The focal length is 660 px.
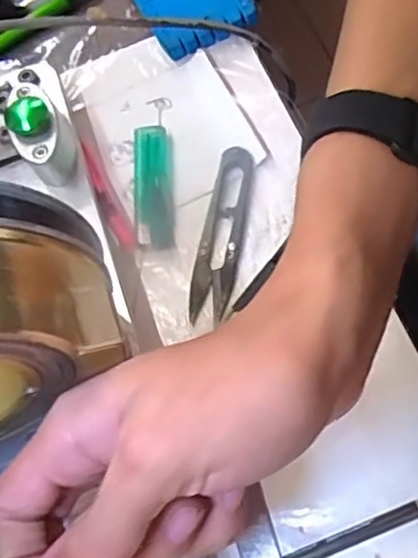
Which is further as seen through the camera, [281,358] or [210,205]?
[210,205]

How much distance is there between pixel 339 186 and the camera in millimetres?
230

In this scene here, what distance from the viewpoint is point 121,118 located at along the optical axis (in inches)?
16.86

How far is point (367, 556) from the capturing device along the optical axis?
300mm

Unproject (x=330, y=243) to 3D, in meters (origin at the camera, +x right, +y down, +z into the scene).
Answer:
(0.041, -0.012, 0.217)

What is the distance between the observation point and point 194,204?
0.390m

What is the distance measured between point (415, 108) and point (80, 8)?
0.309 m

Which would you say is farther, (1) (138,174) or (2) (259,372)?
(1) (138,174)

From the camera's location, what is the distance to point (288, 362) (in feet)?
0.631

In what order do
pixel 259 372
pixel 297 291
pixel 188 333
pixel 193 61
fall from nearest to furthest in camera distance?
pixel 259 372
pixel 297 291
pixel 188 333
pixel 193 61

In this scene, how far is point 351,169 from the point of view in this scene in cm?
23.4

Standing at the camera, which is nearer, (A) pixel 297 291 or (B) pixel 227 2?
(A) pixel 297 291

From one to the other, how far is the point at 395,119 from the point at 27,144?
0.697 feet

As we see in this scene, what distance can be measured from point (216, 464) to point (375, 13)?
19.4 cm

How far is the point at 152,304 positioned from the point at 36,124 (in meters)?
0.118

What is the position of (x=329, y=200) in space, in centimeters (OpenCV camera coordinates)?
(4.3, -2.8, 22.8)

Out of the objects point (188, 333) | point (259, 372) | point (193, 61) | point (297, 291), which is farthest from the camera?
point (193, 61)

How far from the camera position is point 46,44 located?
18.32 inches

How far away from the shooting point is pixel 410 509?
0.984 feet

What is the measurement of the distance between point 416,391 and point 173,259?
15.1 centimetres

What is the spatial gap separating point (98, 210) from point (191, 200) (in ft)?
0.171

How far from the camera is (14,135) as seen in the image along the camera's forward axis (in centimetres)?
37.4

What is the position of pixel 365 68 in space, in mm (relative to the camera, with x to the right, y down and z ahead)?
(65, -89, 261)
